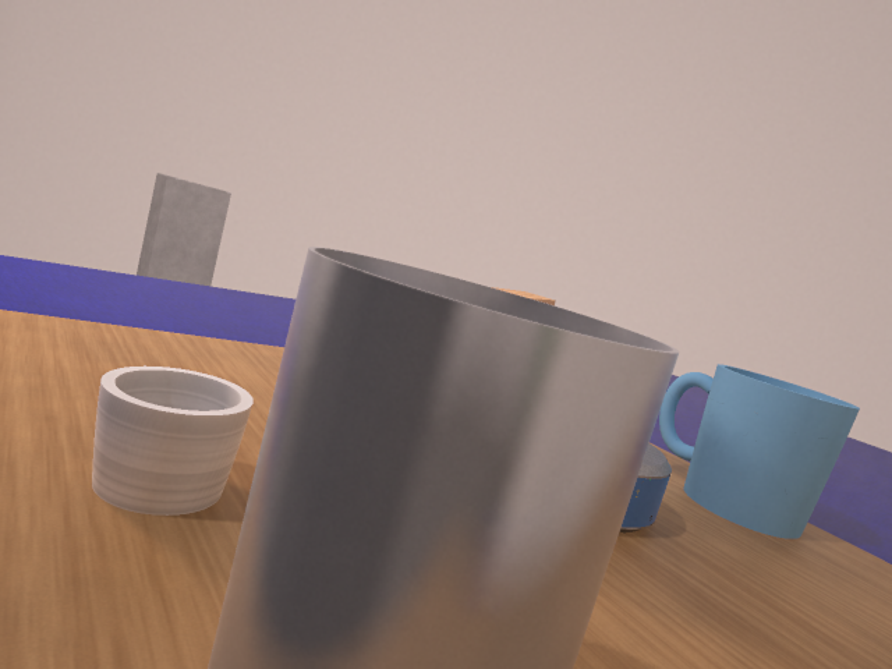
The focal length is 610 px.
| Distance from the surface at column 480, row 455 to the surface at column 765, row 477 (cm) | 32.0 centimeters |
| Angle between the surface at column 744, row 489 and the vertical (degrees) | 4 degrees |
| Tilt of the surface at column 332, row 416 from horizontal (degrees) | 90 degrees |
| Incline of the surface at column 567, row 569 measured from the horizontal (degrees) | 90 degrees |
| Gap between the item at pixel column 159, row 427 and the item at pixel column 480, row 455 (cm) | 6.6 centimeters |
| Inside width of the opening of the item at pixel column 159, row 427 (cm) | 4.1 centimeters |
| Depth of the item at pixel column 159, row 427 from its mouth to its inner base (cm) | 3.0 centimeters |
